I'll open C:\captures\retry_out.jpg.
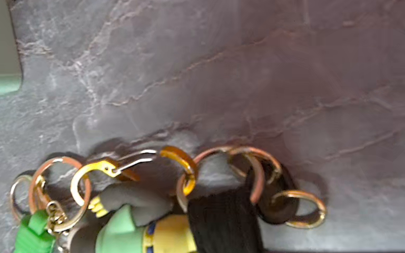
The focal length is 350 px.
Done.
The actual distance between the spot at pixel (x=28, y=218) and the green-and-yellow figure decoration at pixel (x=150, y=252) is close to 0.064 m.
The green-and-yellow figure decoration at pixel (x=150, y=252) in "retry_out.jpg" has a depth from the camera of 0.130 m.
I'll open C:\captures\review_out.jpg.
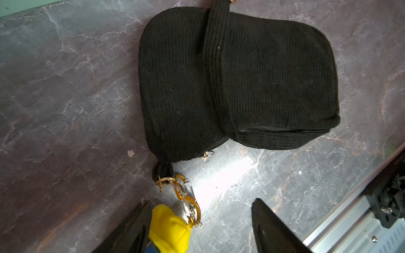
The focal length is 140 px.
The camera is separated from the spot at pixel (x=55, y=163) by 0.141 m.
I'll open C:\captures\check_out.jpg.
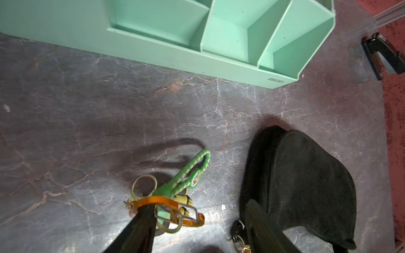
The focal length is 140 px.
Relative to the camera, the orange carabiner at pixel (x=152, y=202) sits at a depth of 0.089 m.
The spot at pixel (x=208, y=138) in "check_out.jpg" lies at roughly 0.193 m from the camera.
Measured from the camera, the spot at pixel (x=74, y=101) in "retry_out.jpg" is 0.153 m away.
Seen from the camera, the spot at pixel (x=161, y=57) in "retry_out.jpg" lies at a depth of 0.142 m.
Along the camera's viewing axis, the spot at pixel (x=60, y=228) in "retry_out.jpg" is 0.149 m out.
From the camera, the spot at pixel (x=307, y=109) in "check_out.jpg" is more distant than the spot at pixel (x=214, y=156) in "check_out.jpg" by 0.101 m.
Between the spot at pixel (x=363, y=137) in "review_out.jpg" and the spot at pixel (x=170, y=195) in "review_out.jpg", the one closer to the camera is the spot at pixel (x=170, y=195) in "review_out.jpg".
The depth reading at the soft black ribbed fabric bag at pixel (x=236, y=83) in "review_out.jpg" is 0.165 m.
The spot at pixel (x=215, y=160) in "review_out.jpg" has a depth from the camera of 0.181 m.
